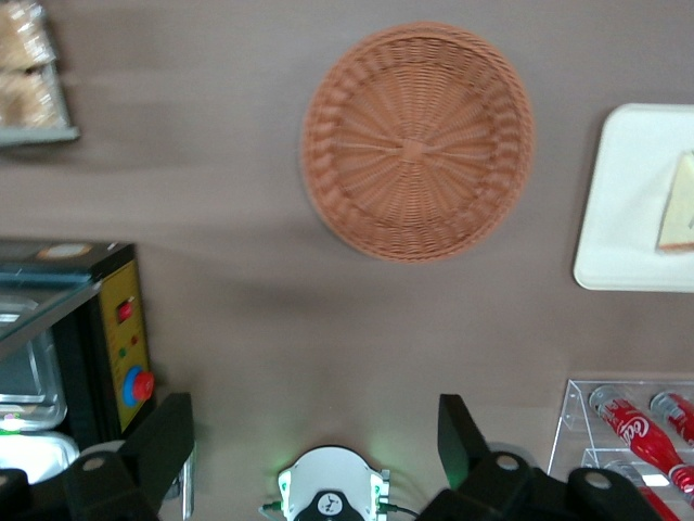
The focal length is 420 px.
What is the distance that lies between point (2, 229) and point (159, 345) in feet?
0.921

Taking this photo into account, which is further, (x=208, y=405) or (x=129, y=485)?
(x=208, y=405)

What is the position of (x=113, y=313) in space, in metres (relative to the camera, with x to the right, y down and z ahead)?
(-0.319, 0.063, 0.565)

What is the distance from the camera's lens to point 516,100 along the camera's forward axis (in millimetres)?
512

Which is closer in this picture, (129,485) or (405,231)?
(129,485)

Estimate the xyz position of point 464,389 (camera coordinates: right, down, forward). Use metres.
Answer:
(0.194, 0.208, 0.709)

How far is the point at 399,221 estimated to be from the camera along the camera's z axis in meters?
0.602

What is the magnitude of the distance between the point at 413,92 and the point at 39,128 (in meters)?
0.465

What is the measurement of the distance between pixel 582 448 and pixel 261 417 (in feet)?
1.882

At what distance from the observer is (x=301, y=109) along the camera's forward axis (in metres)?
0.566

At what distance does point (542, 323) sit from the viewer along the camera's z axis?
67.1cm

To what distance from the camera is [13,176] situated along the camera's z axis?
0.593m

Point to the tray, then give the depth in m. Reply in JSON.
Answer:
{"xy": [628, 218], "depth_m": 0.614}

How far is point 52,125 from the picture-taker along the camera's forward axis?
54.0 cm

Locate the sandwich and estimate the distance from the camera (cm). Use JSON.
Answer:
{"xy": [677, 218], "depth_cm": 61.5}

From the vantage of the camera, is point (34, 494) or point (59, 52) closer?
point (34, 494)

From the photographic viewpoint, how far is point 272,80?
555 mm

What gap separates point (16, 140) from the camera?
48.6 cm

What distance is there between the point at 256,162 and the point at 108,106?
20.8cm
